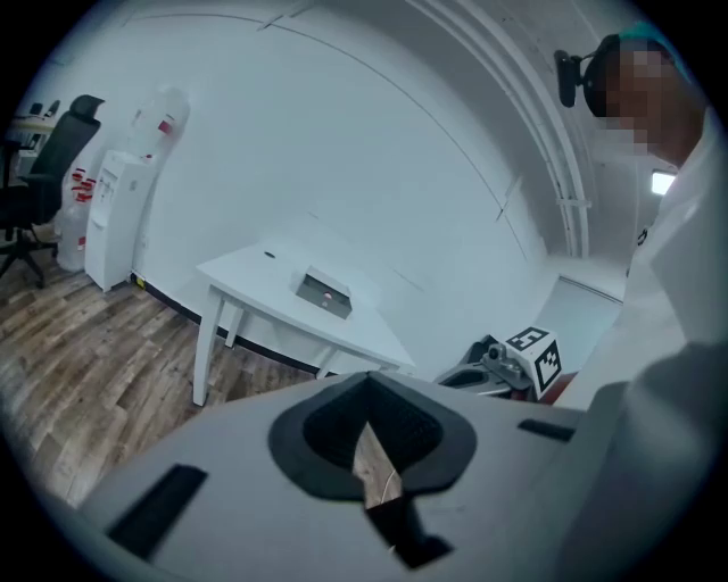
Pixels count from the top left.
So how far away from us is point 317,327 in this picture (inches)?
Approximately 17.7 inches.
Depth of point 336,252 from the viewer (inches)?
Close to 35.4 inches.
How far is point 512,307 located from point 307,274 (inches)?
Estimated: 76.2 inches.
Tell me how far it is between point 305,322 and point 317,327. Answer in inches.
Looks like 1.5 inches.
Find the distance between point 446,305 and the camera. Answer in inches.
That's 47.1 inches.
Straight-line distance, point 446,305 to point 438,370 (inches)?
26.8 inches or so.
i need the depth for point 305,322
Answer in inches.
17.2 inches from the camera.
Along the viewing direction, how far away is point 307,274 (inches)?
About 24.2 inches.
